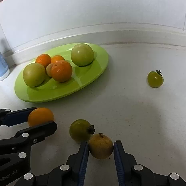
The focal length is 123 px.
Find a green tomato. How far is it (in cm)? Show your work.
Location: (80, 130)
Endpoints: (73, 139), (88, 121)
Size in the image = √((88 - 73)² + (139 - 121)²) = 23 px
Physical size ≈ 2.8 cm
Depth = focal length · physical size / size in the image = 123 · 2.8 / 23 = 15.0 cm
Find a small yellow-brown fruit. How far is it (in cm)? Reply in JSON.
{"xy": [100, 146], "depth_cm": 11.5}
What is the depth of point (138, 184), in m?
0.067
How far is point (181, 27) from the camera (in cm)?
26.6
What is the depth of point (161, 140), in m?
0.142
